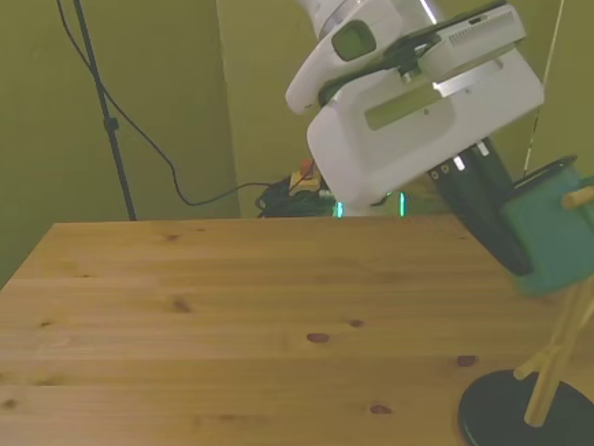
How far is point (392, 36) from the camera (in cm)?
34.9
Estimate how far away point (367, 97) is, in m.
0.355
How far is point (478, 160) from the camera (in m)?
0.385
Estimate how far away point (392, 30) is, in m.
0.349
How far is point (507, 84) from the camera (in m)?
0.404
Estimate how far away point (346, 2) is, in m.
0.360
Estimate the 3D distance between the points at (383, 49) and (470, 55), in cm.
9.0
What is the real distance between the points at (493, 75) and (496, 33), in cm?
3.9
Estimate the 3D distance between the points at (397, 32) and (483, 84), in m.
0.088
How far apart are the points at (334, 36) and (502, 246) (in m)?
0.186
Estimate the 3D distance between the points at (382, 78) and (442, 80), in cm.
5.7
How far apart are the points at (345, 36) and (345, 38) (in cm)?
0.2
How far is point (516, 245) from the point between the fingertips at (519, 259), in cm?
1.7
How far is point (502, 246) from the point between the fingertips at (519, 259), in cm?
1.9
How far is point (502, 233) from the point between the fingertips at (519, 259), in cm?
2.9
